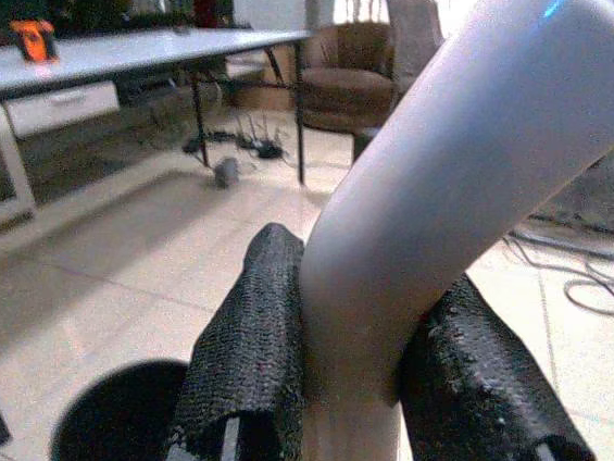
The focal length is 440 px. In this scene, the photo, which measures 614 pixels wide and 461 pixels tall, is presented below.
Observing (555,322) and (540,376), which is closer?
(540,376)

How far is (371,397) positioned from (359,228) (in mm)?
31

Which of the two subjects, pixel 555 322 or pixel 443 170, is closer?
pixel 443 170

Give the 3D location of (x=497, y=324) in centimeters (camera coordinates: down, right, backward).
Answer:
(1.4, 2.8, -6.5)

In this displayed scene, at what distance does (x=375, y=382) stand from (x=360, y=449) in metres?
0.020

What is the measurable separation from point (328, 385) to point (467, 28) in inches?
2.32

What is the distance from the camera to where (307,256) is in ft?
0.238

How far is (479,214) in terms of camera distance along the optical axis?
0.195ft

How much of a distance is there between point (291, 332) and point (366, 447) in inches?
1.51

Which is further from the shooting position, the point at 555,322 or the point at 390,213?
the point at 555,322

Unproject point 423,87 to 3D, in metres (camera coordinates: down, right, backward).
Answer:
(-0.020, 0.017, -0.062)

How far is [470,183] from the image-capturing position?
58 mm

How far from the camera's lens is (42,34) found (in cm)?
95.7

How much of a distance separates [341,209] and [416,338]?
0.023 m

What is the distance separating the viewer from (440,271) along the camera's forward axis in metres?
0.063

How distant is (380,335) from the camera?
0.224 feet

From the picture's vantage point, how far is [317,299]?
0.070 meters

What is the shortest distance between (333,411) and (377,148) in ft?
0.151

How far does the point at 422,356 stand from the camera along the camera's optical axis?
6.6 centimetres

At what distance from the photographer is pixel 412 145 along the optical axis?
0.060 m

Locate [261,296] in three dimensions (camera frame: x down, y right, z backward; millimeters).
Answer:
(10, -7, -66)
